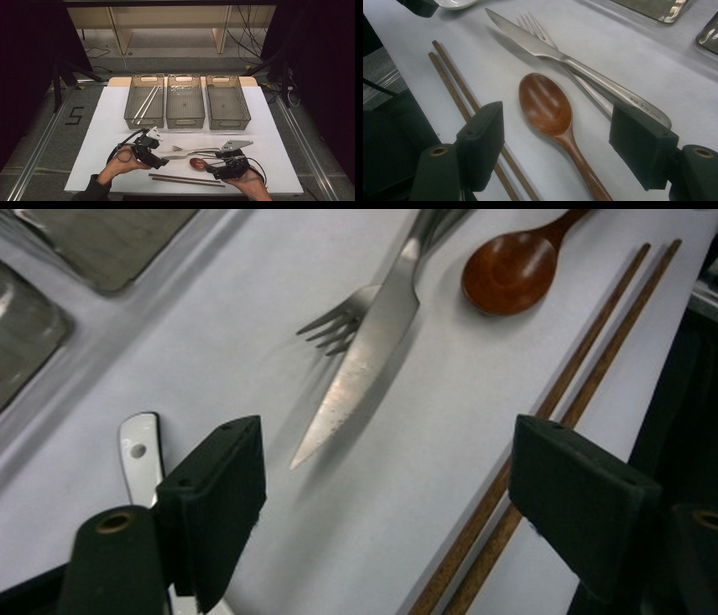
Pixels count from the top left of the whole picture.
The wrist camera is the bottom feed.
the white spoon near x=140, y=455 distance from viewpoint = 0.155 m
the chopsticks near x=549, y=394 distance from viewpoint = 0.185 m
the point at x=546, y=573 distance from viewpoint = 0.163 m
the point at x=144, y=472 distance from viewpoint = 0.148 m
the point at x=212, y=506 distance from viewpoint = 0.070 m
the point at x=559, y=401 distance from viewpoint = 0.185 m
